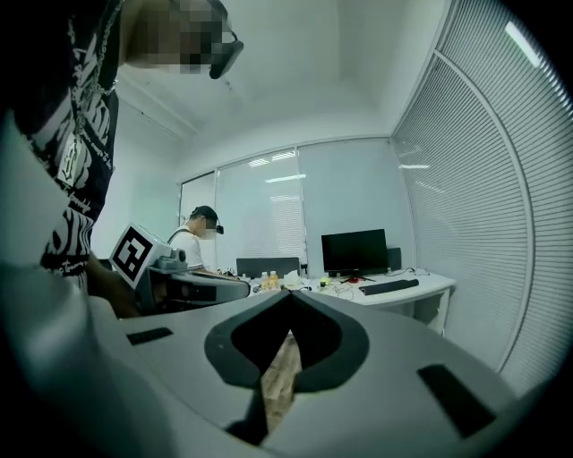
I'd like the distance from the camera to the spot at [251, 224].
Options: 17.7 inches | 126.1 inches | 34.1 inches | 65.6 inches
65.6 inches
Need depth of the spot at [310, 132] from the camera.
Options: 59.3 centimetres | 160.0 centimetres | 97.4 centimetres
160.0 centimetres
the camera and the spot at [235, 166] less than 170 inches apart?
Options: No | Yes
Yes
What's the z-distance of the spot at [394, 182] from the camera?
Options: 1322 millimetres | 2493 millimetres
1322 millimetres
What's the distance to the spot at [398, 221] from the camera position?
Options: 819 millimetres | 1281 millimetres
1281 millimetres
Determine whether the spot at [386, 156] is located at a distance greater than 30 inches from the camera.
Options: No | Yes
Yes
